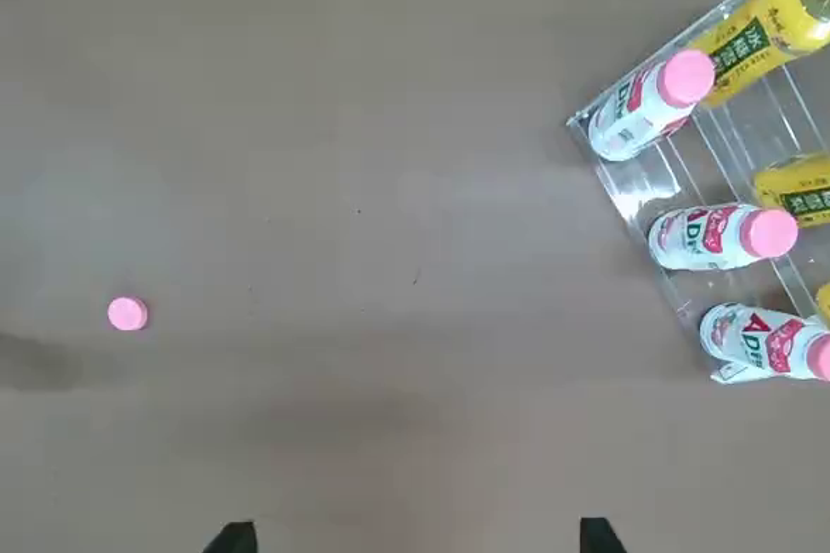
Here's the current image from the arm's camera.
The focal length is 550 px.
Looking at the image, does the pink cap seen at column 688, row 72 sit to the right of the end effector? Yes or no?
Yes.

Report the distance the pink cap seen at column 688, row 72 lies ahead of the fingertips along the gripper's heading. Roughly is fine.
29 cm.

